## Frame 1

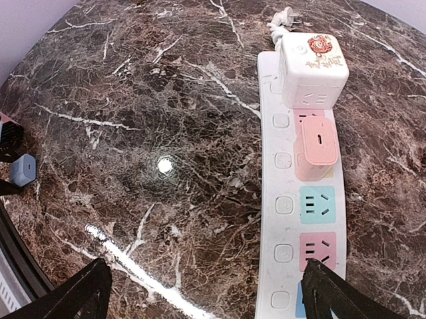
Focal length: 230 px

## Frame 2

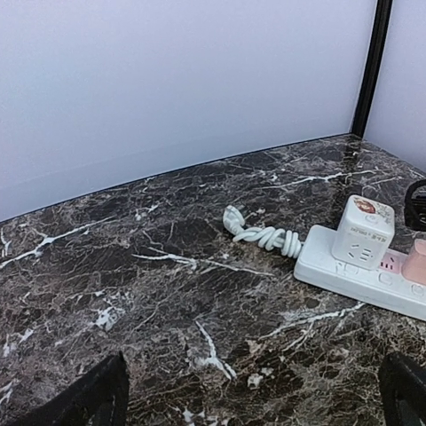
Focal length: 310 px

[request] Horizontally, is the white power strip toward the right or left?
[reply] right
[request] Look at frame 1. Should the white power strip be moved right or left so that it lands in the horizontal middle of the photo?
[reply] left
